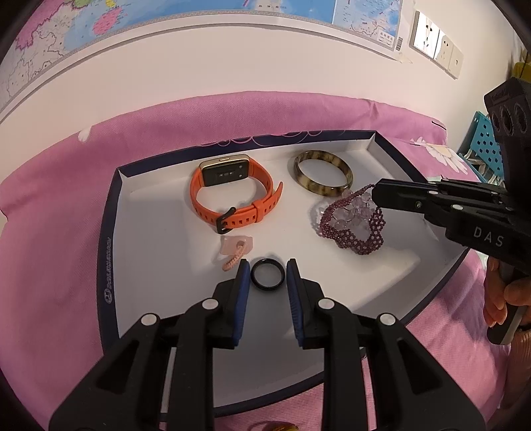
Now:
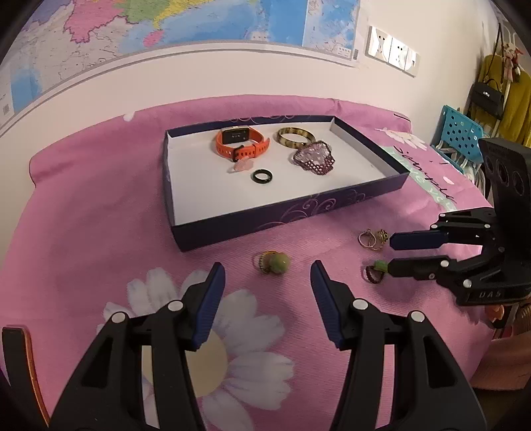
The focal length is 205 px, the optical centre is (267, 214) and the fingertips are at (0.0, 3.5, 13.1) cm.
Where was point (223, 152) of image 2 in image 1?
[202, 216]
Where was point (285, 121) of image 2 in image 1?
[307, 140]
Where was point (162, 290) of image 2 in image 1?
out of view
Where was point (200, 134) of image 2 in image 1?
[173, 167]
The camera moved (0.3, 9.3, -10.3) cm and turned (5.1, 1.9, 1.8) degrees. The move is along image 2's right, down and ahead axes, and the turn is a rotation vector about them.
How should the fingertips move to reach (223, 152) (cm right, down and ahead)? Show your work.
Match in image 1: (202, 216)
Lens distortion: small
With the camera's turn undone = (202, 216) rotated by (-5.1, -1.9, -1.8) degrees = (194, 237)
Shift in y = 237 - 152 = 85 px
Pixels from centre = 237 - 214 = 23 px
Depth = (focal length · move down - pixels from centre · move ahead) / shift = (205 · 9.3 - 23 · (-10.3)) / 85 = (1906.5 - (-236.9)) / 85 = 2143.4 / 85 = 25.2 cm
Right of the camera ≈ -5.7 cm
Down from the camera ≈ -8.1 cm
From the fingertips = (right, down, depth) - fingertips = (-5.7, -8.1, 25.2) - (0.0, 3.5, 13.1) = (-5.7, -11.6, 12.1) cm
Is that point where the fingertips would close? no
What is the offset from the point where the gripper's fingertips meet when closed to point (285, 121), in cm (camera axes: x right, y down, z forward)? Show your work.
Match in image 1: (307, 140)
Lens distortion: too large to triangulate
Depth ≈ 31.4 cm
Right of the camera ≈ 3.0 cm
Down from the camera ≈ -15.5 cm
From the fingertips = (right, down, depth) - fingertips = (3.0, -15.5, 31.4) - (0.0, 3.5, 13.1) = (3.0, -19.0, 18.3) cm
Is that point where the fingertips would close? no
